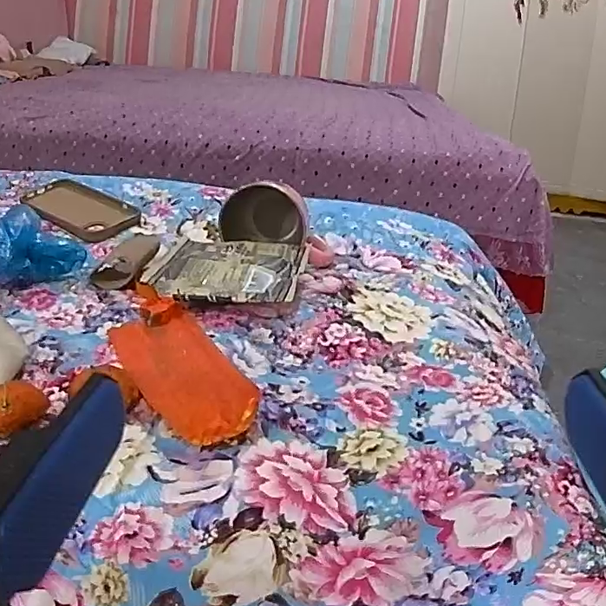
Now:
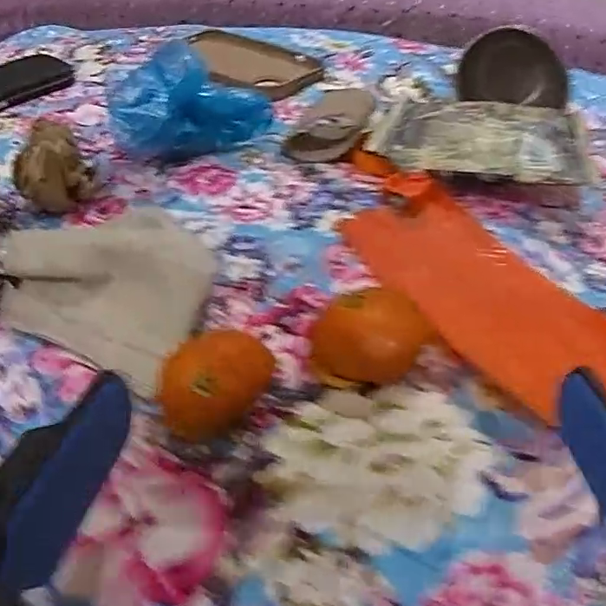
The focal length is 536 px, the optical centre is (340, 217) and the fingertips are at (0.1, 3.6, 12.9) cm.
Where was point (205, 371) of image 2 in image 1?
[5, 400]
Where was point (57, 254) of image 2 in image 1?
out of view
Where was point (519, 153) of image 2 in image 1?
[244, 280]
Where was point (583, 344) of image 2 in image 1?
[233, 403]
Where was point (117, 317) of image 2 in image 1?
out of view
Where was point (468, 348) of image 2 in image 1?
[155, 401]
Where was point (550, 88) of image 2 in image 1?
[299, 227]
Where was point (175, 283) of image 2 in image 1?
[4, 360]
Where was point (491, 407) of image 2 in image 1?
[169, 436]
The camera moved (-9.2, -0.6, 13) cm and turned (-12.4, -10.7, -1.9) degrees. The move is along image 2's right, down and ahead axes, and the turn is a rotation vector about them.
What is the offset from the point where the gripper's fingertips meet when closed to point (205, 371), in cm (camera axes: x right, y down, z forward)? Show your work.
Match in image 1: (5, 400)
Lens distortion: too large to triangulate
Estimated depth ≈ 13.8 cm
Right of the camera ≈ -3.7 cm
Down from the camera ≈ 4.2 cm
From the fingertips = (right, down, depth) - fingertips = (-3.7, 4.2, 13.8) - (0.1, 3.6, 12.9) = (-3.8, 0.6, 0.9) cm
Would the fingertips close on that exact spot? maybe
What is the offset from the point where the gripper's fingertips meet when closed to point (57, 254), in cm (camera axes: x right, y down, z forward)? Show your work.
Match in image 1: out of view, so can't triangulate
Estimated depth ≈ 17.6 cm
Right of the camera ≈ -10.4 cm
Down from the camera ≈ 1.3 cm
From the fingertips = (right, down, depth) - fingertips = (-10.4, 1.3, 17.6) - (0.1, 3.6, 12.9) = (-10.5, -2.3, 4.7) cm
Would the fingertips close on that exact spot? no
